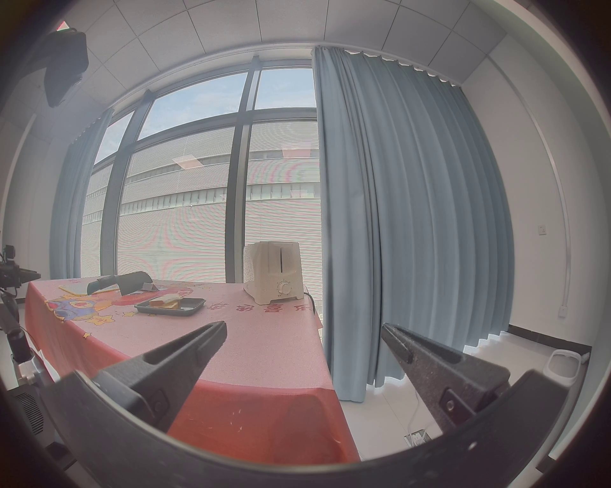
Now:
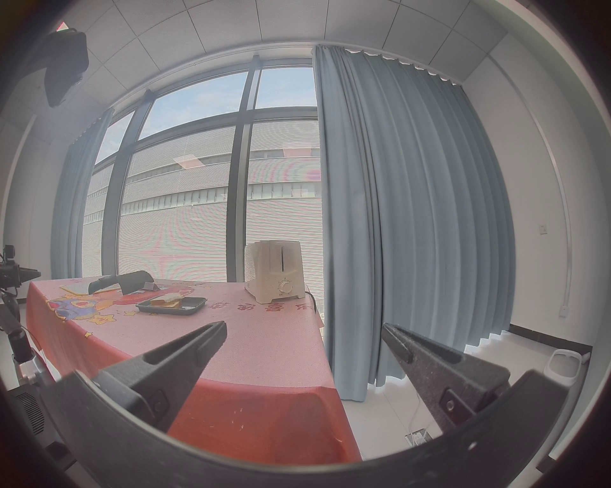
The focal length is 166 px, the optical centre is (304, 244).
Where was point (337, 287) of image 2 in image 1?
[336, 288]
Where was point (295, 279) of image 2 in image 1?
[294, 280]
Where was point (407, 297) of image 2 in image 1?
[406, 298]
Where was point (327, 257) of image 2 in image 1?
[326, 258]
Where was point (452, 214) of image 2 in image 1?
[451, 215]
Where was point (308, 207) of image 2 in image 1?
[307, 208]
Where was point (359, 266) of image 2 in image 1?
[358, 267]
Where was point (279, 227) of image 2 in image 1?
[278, 228]
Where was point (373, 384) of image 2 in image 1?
[372, 385]
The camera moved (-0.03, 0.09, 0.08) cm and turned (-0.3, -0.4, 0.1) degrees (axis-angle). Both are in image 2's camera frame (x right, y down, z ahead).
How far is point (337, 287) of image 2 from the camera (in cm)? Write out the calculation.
In image 1: (336, 288)
Lens distortion: small
Corrected for the turn = (336, 288) rotated by (0.3, 0.4, -0.1) degrees = (337, 287)
Shift in x = 337 − 337 = 0 px, too small to triangulate
Depth by eye ≈ 82.6 cm
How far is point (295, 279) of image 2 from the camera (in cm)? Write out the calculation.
In image 1: (294, 280)
Lens distortion: small
Corrected for the turn = (294, 280) rotated by (0.3, 0.4, -0.1) degrees = (295, 279)
Shift in x = 295 − 295 = 0 px, too small to triangulate
Depth by eye ≈ 44.6 cm
